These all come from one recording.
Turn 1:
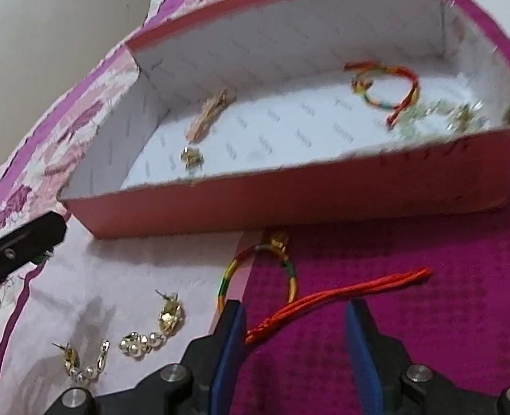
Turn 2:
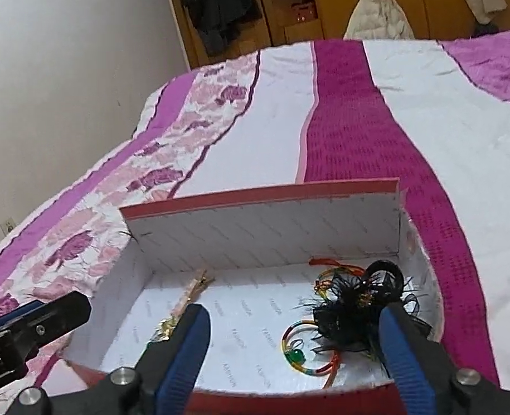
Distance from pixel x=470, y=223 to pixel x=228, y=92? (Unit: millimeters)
945 mm

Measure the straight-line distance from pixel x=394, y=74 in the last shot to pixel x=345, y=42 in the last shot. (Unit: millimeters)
270 mm

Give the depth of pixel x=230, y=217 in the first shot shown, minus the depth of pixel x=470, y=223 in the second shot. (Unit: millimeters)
-116 mm

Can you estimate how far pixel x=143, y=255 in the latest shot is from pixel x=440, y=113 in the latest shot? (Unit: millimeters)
595 mm

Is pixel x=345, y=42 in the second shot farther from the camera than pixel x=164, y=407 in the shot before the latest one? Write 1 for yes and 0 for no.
1

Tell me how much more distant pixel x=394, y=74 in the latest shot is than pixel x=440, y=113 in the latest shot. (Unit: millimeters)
329 mm

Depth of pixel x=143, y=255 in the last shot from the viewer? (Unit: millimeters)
360 mm

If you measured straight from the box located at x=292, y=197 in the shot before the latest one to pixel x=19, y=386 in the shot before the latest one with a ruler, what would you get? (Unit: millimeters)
232 mm

